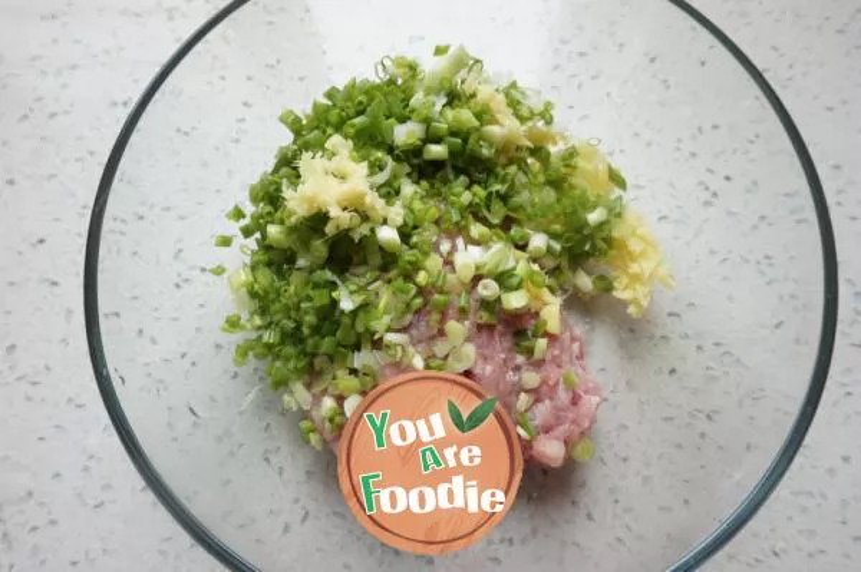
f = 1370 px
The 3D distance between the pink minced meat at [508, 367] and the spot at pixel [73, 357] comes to 0.150 metres.
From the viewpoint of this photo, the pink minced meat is 0.415 metres away.
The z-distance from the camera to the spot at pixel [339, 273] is 0.414 metres.
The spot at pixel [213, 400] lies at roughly 0.425 metres from the camera.
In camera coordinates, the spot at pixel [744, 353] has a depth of 0.426 metres.
